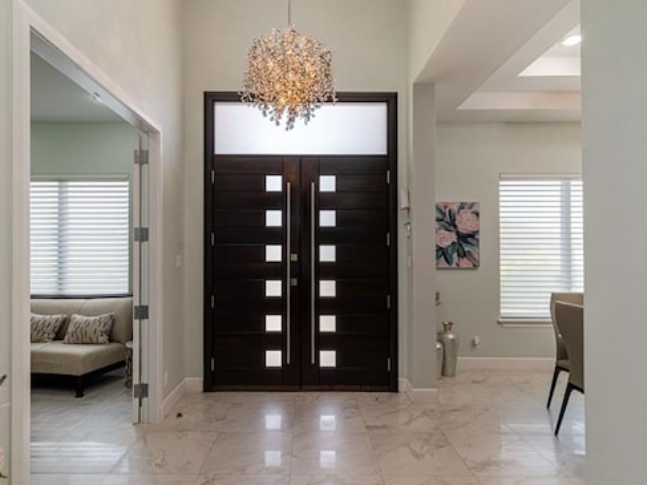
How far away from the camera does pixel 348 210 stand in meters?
4.83

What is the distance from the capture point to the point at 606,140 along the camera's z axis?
4.05 feet

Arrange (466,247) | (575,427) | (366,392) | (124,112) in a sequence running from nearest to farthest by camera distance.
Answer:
1. (124,112)
2. (575,427)
3. (366,392)
4. (466,247)

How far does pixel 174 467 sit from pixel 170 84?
10.7 feet

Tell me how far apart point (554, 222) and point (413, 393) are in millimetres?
3039

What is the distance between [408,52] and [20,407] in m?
4.49

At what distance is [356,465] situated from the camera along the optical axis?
3.08 meters

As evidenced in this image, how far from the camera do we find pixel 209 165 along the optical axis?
477 centimetres

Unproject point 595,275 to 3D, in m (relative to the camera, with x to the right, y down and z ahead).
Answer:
(0.74, 0.09, 1.30)

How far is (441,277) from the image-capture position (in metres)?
5.86

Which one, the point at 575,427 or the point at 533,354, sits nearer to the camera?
the point at 575,427

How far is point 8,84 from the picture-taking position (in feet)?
6.18

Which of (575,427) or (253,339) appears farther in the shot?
(253,339)

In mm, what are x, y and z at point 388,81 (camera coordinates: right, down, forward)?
(670, -1672, 4876)

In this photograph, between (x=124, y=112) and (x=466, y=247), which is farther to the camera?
(x=466, y=247)

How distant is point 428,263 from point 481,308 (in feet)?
5.75

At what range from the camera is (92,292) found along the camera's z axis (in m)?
5.96

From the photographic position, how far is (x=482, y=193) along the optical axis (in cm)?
589

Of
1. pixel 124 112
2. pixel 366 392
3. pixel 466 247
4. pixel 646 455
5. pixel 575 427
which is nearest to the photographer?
pixel 646 455

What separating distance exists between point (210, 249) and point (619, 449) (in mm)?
4068

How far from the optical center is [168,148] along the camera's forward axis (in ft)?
13.8

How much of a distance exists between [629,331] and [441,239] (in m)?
4.75

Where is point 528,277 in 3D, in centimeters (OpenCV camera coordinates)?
(255, 43, 596)
